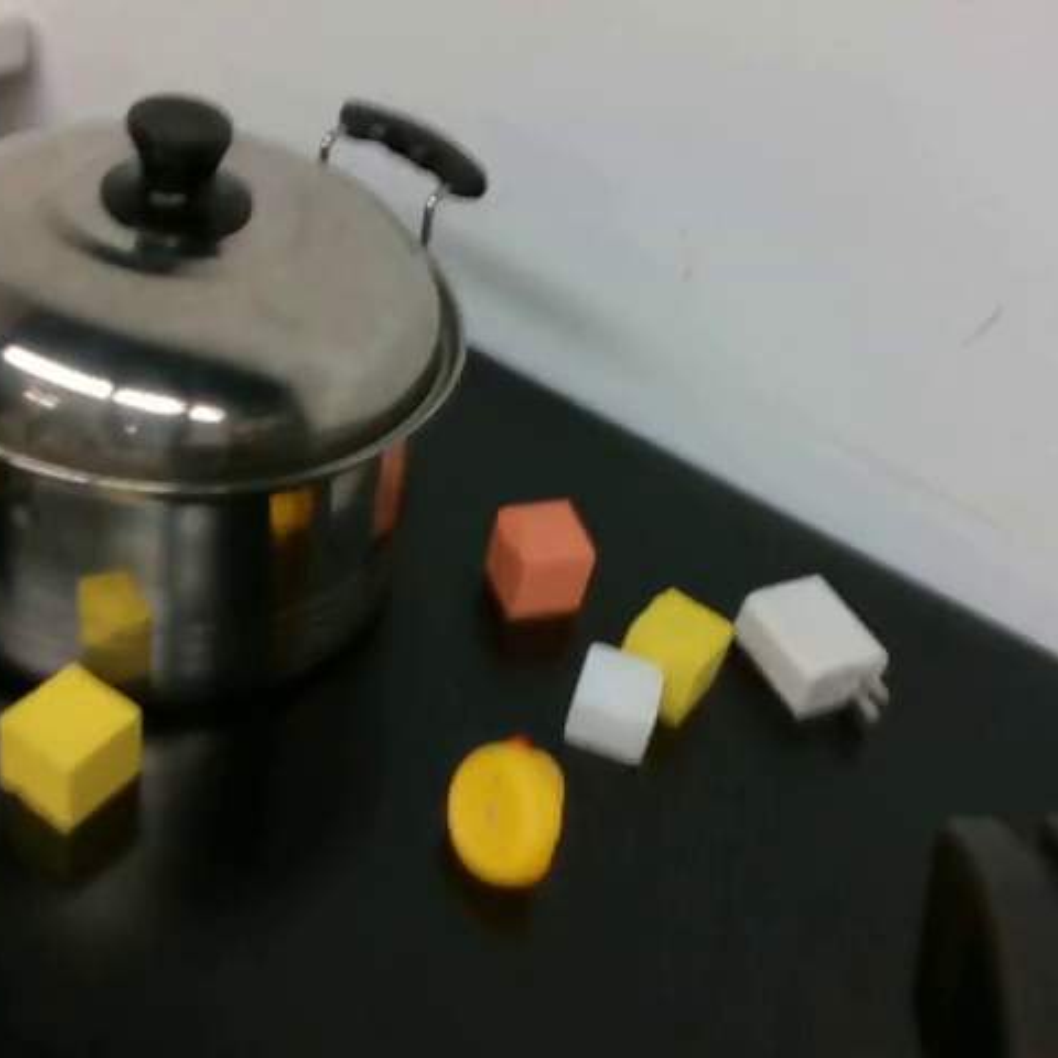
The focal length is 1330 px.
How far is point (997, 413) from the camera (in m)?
0.644
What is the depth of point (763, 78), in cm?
62.0
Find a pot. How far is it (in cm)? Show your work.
Position in the image: (148, 583)
Endpoints: (3, 666), (232, 129)
Apparent size = √((232 − 3)² + (666 − 129)²) = 584 px
Physical size ≈ 22.0 cm
Depth = focal length × physical size ÷ apparent size = 1330 × 22.0 ÷ 584 = 50.1 cm
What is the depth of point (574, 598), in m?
0.625
